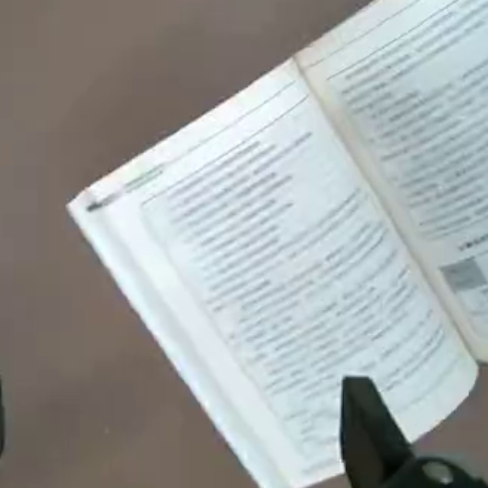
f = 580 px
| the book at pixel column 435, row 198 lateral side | right |
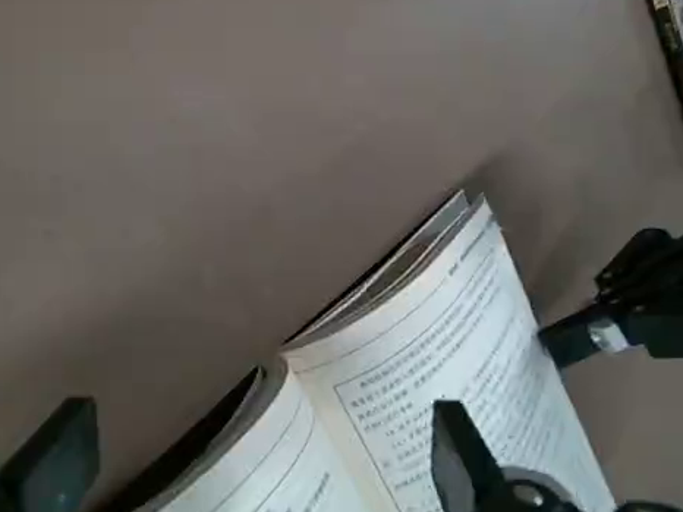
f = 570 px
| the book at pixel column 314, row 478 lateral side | right |
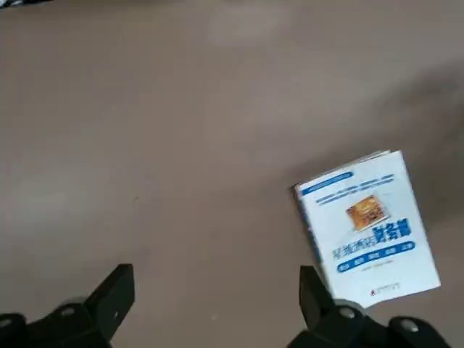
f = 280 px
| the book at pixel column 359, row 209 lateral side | right |
